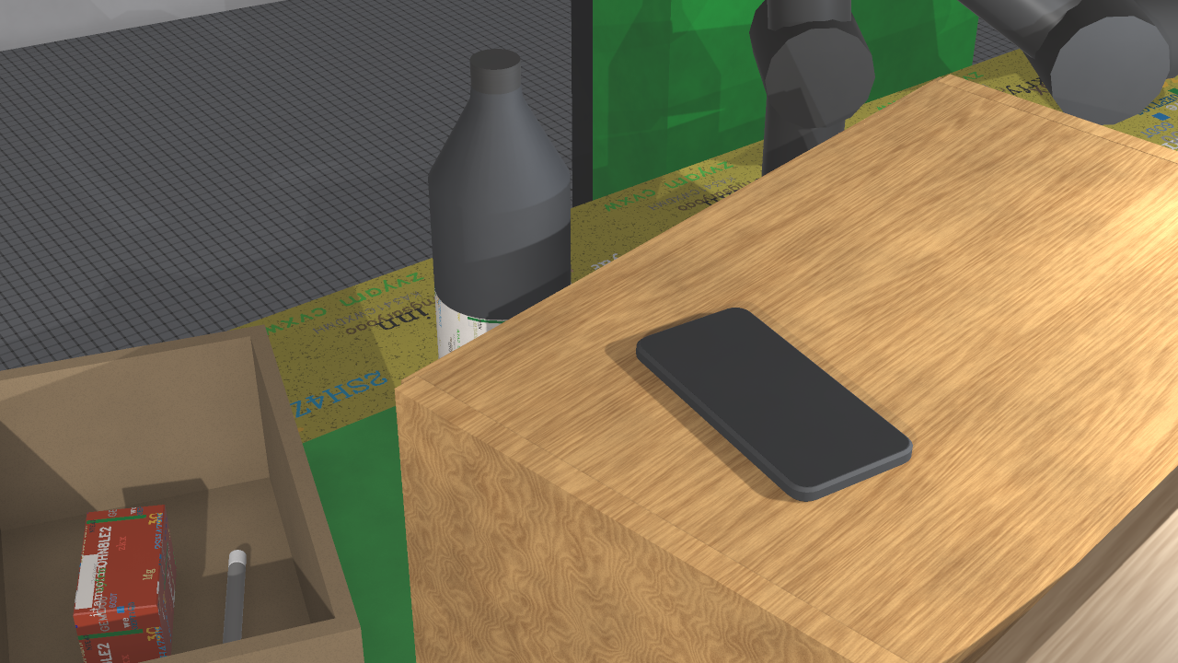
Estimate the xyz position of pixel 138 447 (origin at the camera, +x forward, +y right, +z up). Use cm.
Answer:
(110.0, -29.8, -7.6)

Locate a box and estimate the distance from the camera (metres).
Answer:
(126, 587), 0.975 metres

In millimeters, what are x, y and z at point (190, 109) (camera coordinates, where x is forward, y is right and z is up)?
(3600, -862, 482)

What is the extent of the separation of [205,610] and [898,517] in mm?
492

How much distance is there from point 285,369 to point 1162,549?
2.167 feet

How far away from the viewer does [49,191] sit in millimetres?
3291

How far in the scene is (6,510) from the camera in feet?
3.586

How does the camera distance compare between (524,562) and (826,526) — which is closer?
(826,526)

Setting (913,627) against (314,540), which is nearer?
(913,627)

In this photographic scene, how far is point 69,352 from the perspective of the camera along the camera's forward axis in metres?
2.823

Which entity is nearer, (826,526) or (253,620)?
(826,526)

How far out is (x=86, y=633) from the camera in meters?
0.964

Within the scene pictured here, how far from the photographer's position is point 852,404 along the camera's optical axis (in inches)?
31.03

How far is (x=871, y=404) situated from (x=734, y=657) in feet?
0.516

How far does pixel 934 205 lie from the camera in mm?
965

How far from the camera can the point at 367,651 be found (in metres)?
1.011

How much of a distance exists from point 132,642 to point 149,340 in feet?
6.392

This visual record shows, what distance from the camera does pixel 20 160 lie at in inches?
133.91
